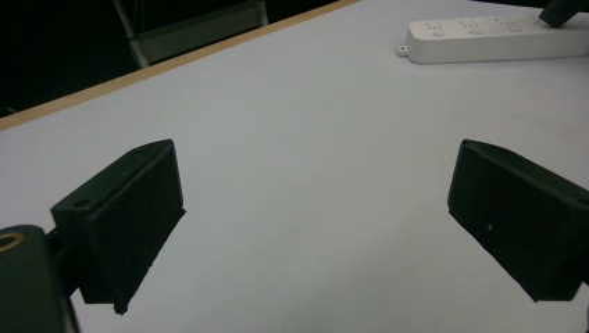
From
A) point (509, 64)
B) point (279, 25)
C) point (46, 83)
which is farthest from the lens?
point (46, 83)

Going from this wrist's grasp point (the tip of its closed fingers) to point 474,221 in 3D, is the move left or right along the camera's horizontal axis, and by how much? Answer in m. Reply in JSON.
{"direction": "right", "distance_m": 0.048}

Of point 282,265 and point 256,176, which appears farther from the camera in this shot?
point 256,176

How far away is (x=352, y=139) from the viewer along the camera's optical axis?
286 millimetres

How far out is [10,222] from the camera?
252 mm

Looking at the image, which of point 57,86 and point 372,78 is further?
point 57,86

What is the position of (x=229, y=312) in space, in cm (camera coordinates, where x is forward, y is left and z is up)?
(17.5, 3.8, -8.5)

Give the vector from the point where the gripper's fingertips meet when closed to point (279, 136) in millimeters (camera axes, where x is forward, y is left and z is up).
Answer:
(195, 20, 26)

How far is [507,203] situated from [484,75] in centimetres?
34.1

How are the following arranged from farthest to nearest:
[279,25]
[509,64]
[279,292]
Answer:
[279,25], [509,64], [279,292]

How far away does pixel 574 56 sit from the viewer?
0.357m

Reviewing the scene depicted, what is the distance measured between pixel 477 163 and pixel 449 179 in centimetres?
16.5

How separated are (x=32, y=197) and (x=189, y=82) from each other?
23.3 centimetres

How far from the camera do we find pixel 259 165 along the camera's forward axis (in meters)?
0.272

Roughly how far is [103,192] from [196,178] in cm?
21.1

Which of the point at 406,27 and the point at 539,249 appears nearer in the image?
the point at 539,249

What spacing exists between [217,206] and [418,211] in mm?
153

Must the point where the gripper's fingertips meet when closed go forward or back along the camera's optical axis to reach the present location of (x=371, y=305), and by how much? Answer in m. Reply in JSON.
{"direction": "forward", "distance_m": 0.062}

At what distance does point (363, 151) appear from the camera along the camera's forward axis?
0.271m

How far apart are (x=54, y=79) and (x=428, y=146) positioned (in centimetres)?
197.5

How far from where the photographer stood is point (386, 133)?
28.7cm

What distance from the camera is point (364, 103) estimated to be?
0.333 metres

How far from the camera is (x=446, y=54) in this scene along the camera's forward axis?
0.371m

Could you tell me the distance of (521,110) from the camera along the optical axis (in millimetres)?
291

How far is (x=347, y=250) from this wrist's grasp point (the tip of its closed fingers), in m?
0.112

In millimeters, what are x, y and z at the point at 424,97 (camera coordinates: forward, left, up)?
(327, -141, 75)

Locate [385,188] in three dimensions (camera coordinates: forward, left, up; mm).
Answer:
(235, -71, -17)
